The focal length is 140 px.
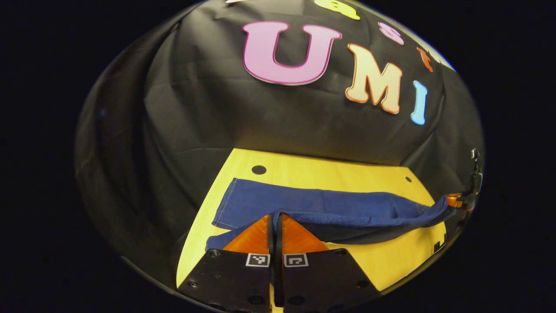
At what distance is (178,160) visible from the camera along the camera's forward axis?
23.17 inches

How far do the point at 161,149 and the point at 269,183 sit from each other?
0.568 meters

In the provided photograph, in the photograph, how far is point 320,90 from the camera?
17.72 inches

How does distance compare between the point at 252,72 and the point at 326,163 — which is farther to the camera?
the point at 326,163

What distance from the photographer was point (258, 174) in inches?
18.59

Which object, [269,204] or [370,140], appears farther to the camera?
[370,140]

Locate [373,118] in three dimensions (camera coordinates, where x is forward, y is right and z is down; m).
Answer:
(0.513, 0.447, -0.219)

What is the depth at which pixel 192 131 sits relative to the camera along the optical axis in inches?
21.91

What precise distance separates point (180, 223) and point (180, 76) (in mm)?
871

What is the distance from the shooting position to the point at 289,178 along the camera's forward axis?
0.470 meters

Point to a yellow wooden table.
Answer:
(382, 256)

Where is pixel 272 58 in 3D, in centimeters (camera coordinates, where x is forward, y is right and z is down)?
(36.8, -2.1, -40.8)

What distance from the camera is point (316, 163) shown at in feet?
1.885

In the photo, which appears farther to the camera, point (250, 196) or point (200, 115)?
point (200, 115)

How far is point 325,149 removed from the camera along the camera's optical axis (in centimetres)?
61.5

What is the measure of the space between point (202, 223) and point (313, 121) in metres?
0.558

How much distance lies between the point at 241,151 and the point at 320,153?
358mm

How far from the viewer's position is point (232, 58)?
36.2 centimetres
